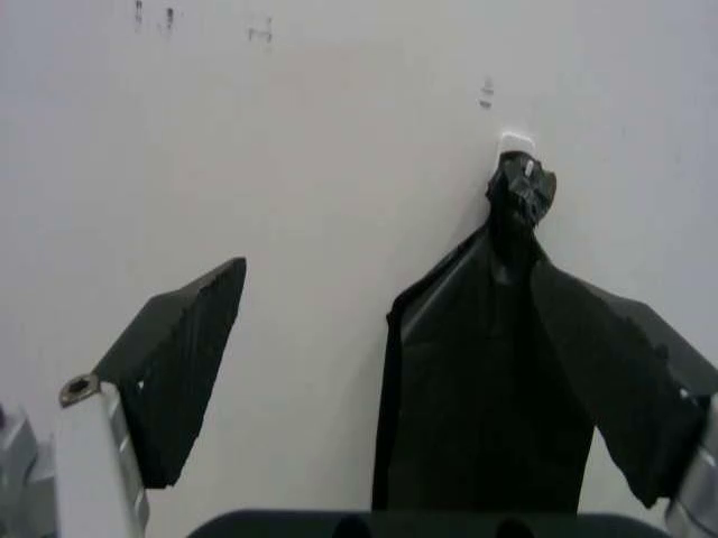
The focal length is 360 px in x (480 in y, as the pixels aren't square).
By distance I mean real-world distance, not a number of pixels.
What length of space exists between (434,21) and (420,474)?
428mm

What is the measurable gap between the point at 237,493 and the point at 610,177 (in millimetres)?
607

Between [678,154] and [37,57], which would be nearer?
[37,57]

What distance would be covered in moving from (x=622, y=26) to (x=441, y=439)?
47.4cm

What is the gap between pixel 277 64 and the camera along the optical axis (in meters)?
0.41

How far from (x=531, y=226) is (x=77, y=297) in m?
0.54

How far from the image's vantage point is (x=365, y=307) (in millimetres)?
472

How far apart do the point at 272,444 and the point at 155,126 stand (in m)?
0.32

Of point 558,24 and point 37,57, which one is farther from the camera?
point 558,24

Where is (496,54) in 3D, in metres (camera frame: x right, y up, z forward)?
(0.174, 0.203, 0.451)

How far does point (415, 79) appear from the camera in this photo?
438 millimetres

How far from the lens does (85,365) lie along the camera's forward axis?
41.9cm

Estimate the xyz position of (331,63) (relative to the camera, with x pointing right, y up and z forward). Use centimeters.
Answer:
(-2.9, 18.0, 41.8)

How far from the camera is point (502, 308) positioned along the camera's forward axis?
1.592ft

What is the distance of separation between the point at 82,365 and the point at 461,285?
1.500 feet

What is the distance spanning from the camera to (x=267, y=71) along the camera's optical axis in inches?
16.01

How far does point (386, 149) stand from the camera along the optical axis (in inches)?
17.53

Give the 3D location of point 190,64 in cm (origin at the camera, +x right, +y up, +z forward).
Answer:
(-18.0, 16.8, 39.1)

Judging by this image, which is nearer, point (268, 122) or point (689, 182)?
point (268, 122)

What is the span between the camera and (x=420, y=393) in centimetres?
45.5

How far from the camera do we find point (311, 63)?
414mm
